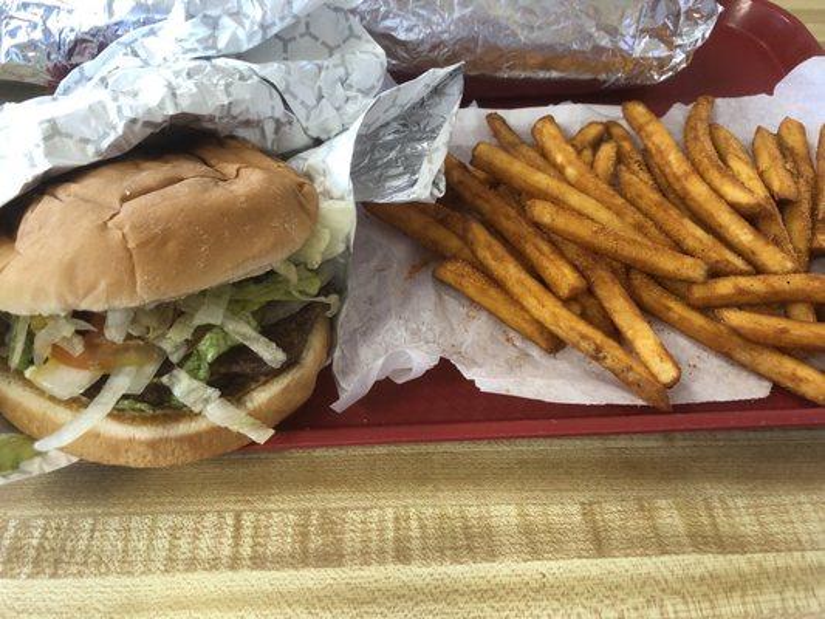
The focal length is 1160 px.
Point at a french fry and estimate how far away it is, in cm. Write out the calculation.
Position in the image: (564, 319)
Endpoints: (468, 235), (669, 409)
Span in pixels = sqrt((669 - 468)^2 + (409 - 235)^2) = 266 px
True span: about 8.9 cm
Distance = focal length * true span / span in pixels = 1160 * 8.9 / 266 = 38.8 cm
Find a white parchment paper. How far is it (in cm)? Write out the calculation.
Position in the image: (491, 350)
Endpoints: (338, 373), (821, 123)
Span in pixels = sqrt((821 - 338)^2 + (373 - 123)^2) = 544 px
True span: about 19.2 cm
Distance = focal length * true span / span in pixels = 1160 * 19.2 / 544 = 40.9 cm
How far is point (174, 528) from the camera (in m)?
0.36
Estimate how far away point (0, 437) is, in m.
0.36
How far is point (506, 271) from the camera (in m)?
0.41
